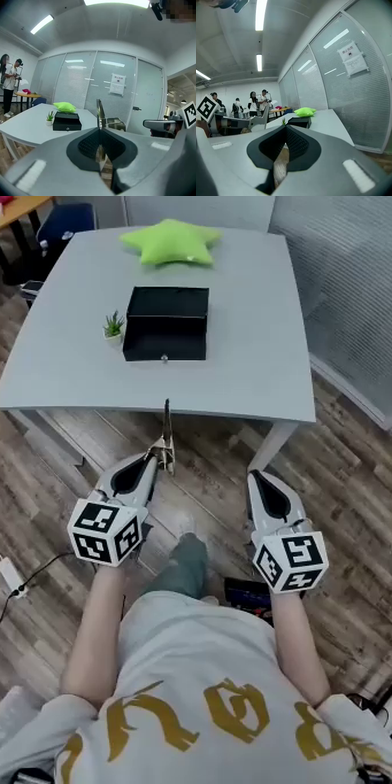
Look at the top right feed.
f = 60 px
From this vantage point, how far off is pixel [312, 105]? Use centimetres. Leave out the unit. 158.9
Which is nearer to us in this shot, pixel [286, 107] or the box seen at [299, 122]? box seen at [299, 122]
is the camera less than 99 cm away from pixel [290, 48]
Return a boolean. false
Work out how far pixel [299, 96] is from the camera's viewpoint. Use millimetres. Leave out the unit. 2033
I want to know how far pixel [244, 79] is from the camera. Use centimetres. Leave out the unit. 289.7
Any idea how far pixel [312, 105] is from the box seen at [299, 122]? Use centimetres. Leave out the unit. 105.3
